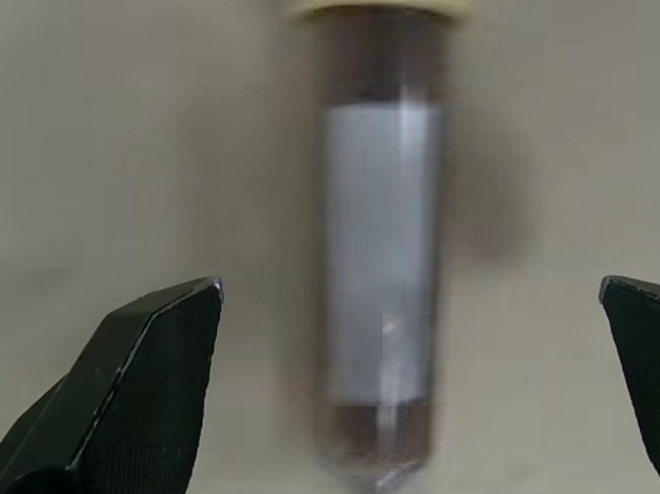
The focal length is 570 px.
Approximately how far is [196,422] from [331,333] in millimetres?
38

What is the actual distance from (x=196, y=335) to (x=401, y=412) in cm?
4.8

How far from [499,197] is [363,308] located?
4.2cm

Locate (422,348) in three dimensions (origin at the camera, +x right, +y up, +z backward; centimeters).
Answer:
(1.9, -2.1, -11.5)

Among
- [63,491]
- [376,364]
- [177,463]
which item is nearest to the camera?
[63,491]

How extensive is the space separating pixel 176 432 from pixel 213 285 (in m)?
0.029

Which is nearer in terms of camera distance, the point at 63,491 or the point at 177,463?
the point at 63,491

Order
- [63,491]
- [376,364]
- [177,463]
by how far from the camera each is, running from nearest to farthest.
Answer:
[63,491] < [177,463] < [376,364]

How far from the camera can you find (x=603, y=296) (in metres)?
0.100

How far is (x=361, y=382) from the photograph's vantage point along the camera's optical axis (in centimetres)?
11.6

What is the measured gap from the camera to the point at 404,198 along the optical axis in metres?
0.108

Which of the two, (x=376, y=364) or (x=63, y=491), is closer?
(x=63, y=491)

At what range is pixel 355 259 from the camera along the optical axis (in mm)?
112

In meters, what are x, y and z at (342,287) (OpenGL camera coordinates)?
(0.003, -0.008, -0.114)

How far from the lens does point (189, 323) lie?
8.7cm

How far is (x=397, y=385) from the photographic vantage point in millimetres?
115

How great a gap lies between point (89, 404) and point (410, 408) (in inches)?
2.78

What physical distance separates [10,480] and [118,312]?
0.025 meters

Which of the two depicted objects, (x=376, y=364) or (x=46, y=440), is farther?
(x=376, y=364)

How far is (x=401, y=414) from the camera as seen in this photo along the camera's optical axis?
117 millimetres

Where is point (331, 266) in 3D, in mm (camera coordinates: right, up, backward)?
(0, -4, -115)

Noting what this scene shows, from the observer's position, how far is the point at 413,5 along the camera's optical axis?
0.101 meters

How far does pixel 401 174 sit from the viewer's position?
10.7 cm
